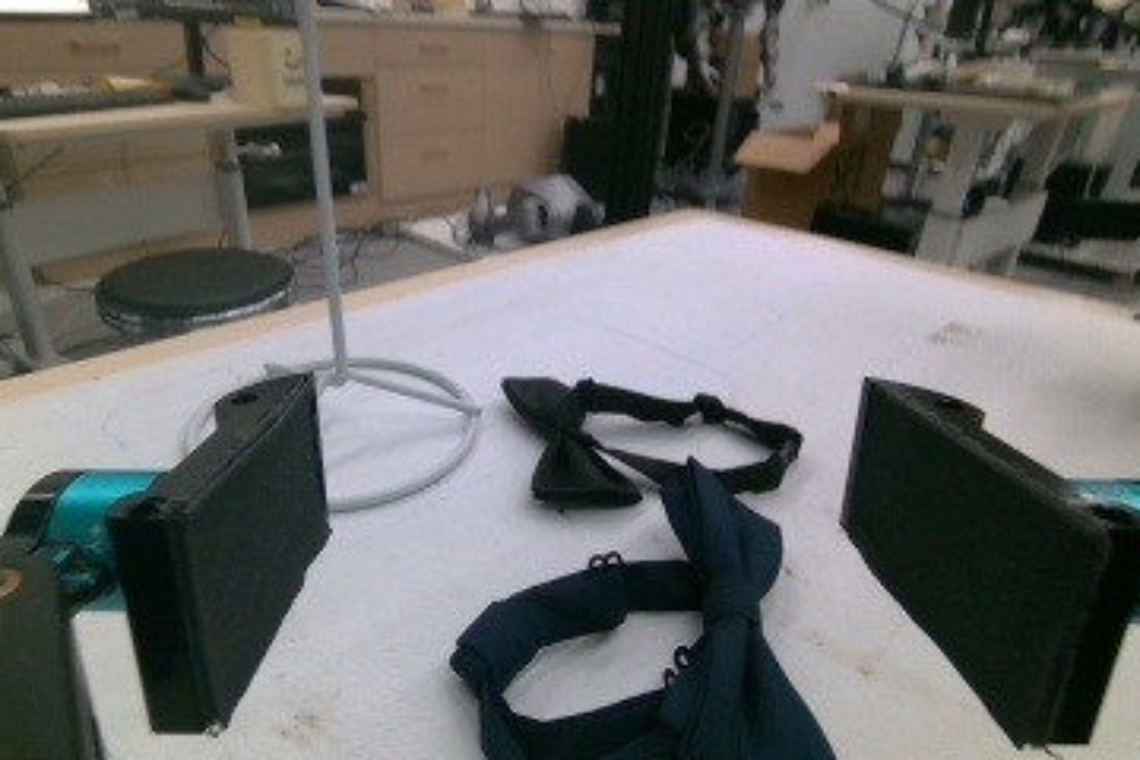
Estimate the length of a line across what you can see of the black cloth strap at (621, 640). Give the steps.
Real span ≈ 9.2 cm
Edges: (463, 678), (759, 609)
Apparent span = √((759 − 463)² + (678 − 609)²) = 304 px
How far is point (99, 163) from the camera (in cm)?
221.8
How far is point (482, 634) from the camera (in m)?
0.203
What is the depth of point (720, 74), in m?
3.475
